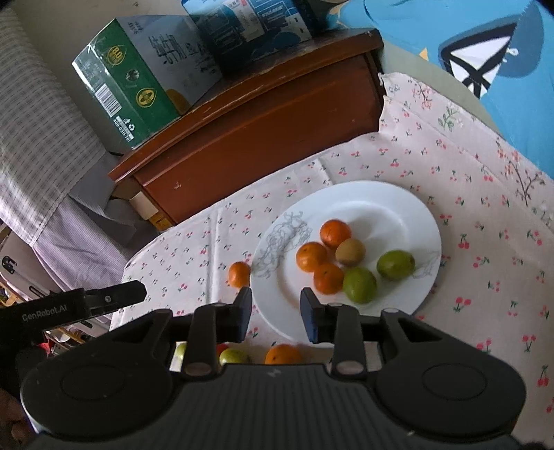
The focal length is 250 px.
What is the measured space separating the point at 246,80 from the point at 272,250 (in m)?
0.227

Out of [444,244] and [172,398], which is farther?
[444,244]

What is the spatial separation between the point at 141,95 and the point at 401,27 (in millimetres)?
351

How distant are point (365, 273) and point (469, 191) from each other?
15.7cm

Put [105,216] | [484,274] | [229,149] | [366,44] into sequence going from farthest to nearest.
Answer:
[105,216] > [229,149] > [366,44] > [484,274]

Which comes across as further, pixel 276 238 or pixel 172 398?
pixel 276 238

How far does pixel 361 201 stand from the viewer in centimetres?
28.7

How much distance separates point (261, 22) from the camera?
40.4 cm

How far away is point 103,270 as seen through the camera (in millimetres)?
581

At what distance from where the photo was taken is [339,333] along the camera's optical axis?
74 mm

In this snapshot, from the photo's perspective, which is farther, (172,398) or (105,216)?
(105,216)

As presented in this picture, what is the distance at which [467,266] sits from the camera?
182mm

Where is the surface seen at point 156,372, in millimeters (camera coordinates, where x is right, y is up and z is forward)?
(-28, -34, 51)

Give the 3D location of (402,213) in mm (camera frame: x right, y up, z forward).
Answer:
(136, 20, 247)

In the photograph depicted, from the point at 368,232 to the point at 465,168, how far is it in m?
0.134

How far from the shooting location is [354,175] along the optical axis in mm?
335

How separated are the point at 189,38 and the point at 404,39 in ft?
1.388

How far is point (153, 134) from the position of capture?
34.5 centimetres

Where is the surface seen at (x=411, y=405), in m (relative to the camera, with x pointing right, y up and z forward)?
(0.029, -0.037, 0.039)

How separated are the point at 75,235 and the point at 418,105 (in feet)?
2.434

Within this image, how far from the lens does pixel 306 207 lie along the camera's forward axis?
320 mm

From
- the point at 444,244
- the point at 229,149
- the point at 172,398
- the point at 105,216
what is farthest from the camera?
the point at 105,216

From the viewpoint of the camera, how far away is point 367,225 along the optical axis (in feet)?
0.874
